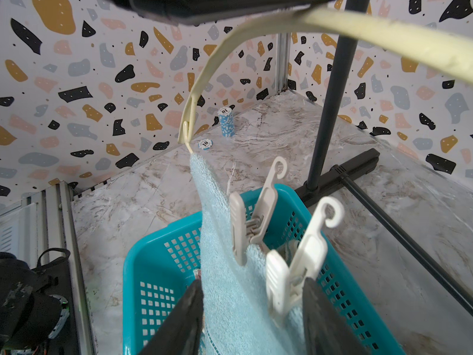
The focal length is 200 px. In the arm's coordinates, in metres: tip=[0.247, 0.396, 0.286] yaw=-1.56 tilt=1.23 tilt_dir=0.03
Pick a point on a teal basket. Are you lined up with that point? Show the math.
Teal basket: pixel (132, 263)
Going straight down, the gripper lands at: (263, 350)
Error right in the picture ≈ -0.170 m
Error up in the picture ≈ 0.074 m
Picture right, in the arm's axes = (cos(yaw), sin(yaw)) = (cos(-1.56), sin(-1.56)) = (0.011, -1.000)
Picture up, in the arm's axes = (-sin(yaw), cos(yaw)) = (1.000, 0.011)
Move = error right · picture right + error up · picture up = -0.170 · (0.011, -1.000) + 0.074 · (1.000, 0.011) = (0.072, 0.171) m
Target = tip + move = (0.247, 0.396) + (0.072, 0.171) = (0.319, 0.567) m
Distance to move = √(0.072² + 0.171²) = 0.186 m
Lined up (within 0.02 m)? 0.186 ≥ 0.02, so no
